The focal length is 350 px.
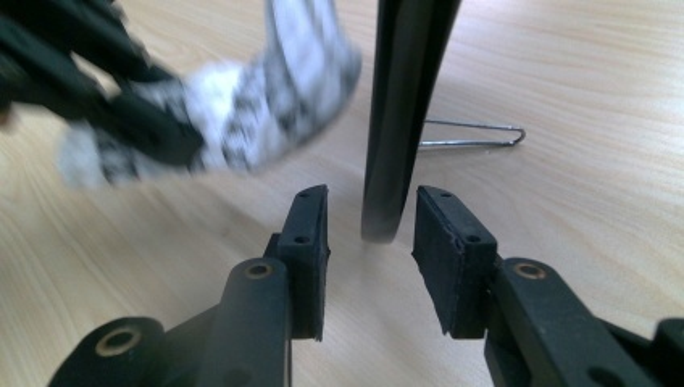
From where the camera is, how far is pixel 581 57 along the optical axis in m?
0.234

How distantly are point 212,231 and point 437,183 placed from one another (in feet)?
0.446

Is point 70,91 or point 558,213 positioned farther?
point 558,213

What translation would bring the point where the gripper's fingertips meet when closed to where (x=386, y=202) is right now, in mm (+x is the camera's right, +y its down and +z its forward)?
(3, -4, -23)

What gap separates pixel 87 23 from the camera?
0.146m

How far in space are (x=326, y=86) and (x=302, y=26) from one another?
2.3cm

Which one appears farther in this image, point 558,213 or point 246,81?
point 558,213

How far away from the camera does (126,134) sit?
0.141m

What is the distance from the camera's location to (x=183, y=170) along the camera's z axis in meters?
0.157

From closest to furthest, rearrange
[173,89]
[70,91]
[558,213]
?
[70,91], [173,89], [558,213]

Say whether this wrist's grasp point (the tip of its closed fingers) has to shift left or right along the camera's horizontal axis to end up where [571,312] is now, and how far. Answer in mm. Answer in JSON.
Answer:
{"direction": "right", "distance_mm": 29}

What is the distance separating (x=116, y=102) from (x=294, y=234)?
103 mm

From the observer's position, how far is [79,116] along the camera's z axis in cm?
13.4

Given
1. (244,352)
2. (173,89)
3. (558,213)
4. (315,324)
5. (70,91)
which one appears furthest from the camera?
(558,213)

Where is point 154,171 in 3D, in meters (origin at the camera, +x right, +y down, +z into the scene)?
(-0.084, -0.010, 0.157)

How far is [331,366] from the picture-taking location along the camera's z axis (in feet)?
0.511

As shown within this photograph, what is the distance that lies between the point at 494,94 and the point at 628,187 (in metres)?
0.093

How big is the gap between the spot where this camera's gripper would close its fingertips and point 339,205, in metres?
0.091

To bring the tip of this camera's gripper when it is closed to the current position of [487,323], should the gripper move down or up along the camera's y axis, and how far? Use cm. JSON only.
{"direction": "down", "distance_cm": 2.2}

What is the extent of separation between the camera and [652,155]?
0.606ft

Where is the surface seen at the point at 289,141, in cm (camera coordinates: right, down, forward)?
(-2.1, -2.1, 14.0)

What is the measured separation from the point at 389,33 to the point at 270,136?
0.080m

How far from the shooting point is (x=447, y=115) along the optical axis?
0.227 meters

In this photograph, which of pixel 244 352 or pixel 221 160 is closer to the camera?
pixel 244 352

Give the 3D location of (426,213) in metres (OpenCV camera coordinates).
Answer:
(0.023, 0.006, 0.094)

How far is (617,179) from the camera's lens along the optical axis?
0.181 metres
